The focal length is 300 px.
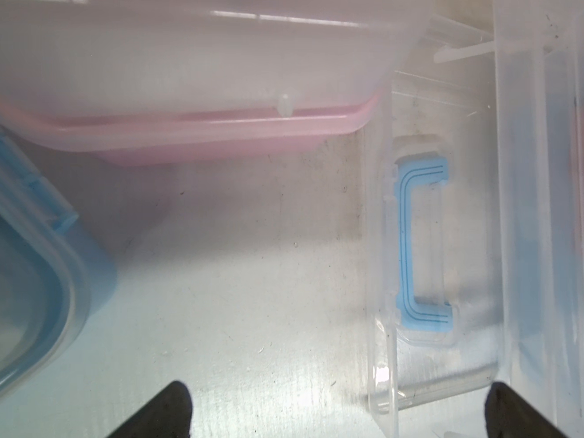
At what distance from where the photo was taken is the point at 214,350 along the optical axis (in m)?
0.195

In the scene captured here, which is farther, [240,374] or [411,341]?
[411,341]

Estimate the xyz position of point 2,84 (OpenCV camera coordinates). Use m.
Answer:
(-0.080, -0.035, 0.099)

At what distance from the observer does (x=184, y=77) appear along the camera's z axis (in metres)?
0.104

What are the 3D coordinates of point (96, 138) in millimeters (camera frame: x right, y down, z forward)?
(-68, -26, 119)

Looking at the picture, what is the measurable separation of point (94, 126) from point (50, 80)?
20mm

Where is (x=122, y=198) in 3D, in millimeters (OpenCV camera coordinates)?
(-96, -11, 191)

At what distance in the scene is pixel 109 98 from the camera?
0.355ft

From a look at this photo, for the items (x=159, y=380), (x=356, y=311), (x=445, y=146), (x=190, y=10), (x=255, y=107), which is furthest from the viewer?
(x=445, y=146)

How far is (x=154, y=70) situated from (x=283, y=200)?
12.2 centimetres

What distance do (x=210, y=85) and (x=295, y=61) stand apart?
1.17 inches

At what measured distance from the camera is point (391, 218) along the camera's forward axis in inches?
9.05

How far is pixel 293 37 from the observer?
0.307 ft

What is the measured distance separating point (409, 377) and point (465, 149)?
0.630 ft

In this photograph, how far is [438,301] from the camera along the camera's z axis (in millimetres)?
234

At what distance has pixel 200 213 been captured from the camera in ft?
0.654

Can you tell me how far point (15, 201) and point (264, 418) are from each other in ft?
0.554

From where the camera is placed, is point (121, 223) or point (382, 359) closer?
point (121, 223)

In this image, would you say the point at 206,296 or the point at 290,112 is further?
the point at 206,296

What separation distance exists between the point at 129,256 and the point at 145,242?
0.011 metres

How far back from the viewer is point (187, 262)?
0.196 m

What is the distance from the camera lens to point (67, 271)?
0.120 meters

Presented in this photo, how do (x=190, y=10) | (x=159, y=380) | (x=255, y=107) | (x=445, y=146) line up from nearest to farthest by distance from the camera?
(x=190, y=10) < (x=255, y=107) < (x=159, y=380) < (x=445, y=146)
